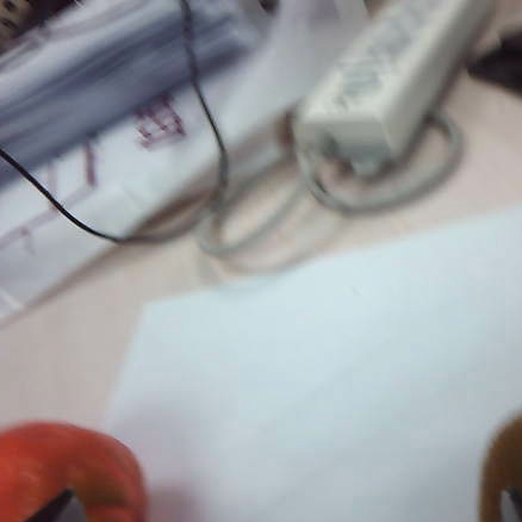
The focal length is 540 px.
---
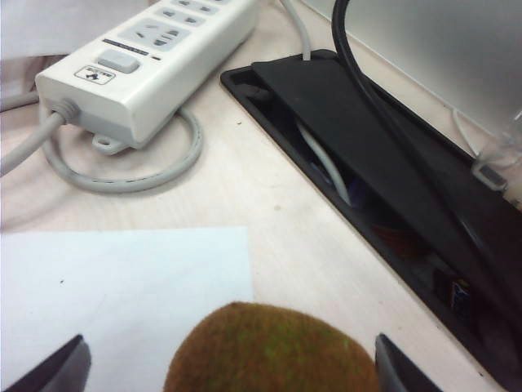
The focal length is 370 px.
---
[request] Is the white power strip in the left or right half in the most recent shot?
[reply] left
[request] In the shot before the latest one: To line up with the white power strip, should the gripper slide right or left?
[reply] right
